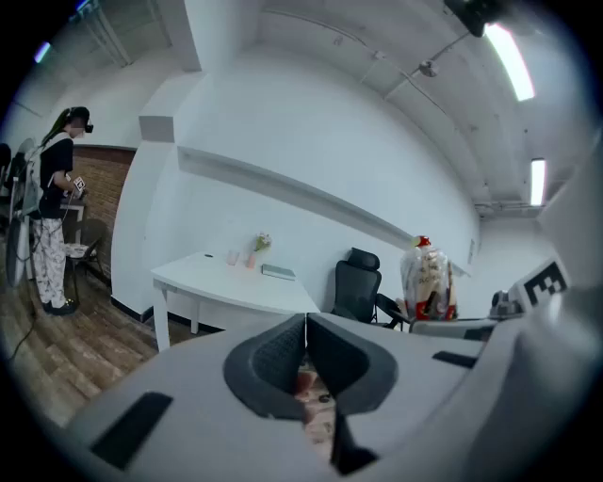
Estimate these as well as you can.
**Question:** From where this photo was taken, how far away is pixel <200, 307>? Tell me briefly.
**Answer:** The range from the camera to pixel <200, 307> is 1031 mm.

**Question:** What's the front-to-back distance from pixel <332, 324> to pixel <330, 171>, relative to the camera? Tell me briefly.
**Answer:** Measured from the camera, pixel <330, 171> sits behind pixel <332, 324> by 963 mm.

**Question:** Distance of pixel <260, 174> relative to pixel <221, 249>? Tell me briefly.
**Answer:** Taking depth into account, pixel <221, 249> and pixel <260, 174> are 675 mm apart.

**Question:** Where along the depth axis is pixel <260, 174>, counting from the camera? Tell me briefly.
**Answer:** Relative to the camera, pixel <260, 174> sits at a depth of 1058 mm.

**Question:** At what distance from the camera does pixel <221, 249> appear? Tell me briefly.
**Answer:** The distance from the camera to pixel <221, 249> is 1049 mm.

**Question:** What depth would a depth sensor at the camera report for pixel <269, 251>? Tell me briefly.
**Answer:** The estimated depth of pixel <269, 251> from the camera is 1139 mm.

